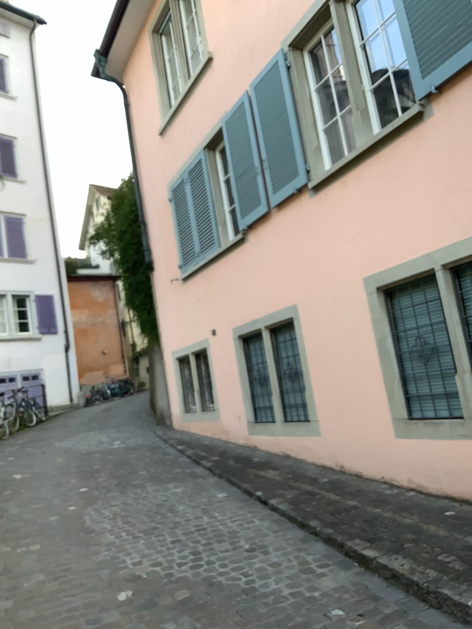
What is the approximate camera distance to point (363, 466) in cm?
490

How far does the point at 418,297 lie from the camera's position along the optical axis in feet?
14.1

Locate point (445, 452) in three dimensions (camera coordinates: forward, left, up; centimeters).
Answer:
(404, -159, -106)

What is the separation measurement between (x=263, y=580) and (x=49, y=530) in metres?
2.07

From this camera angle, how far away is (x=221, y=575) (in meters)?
3.35

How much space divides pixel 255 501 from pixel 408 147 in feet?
10.6

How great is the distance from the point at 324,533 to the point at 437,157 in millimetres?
2829

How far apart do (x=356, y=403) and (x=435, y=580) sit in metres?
2.17

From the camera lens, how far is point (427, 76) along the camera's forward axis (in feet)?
12.7

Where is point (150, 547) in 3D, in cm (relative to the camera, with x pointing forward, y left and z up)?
(387, 63, -171)

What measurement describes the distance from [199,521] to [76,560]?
1.01 metres

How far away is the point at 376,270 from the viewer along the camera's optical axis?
4.50 metres

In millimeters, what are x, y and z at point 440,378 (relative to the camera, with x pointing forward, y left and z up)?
(4121, -1578, -511)

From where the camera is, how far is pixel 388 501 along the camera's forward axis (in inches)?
160

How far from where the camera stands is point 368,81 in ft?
14.8

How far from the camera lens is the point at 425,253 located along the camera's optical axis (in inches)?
160

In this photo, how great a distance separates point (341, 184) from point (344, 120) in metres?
0.57

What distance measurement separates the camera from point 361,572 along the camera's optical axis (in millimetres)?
3174
